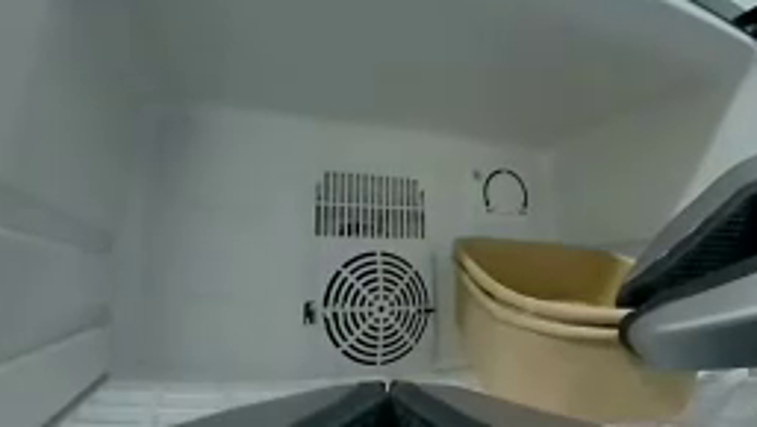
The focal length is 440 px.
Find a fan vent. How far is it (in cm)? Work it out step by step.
Pixel: (378, 304)
Endpoints: (337, 348), (416, 269)
Span in pixels = √((416 − 337)² + (348 − 269)²) = 112 px
Real span ≈ 8.1 cm
Depth = focal length × real span / span in pixels = 440 × 8.1 / 112 = 31.8 cm
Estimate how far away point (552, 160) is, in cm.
38.6
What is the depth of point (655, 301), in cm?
14.6
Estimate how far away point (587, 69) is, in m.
0.264
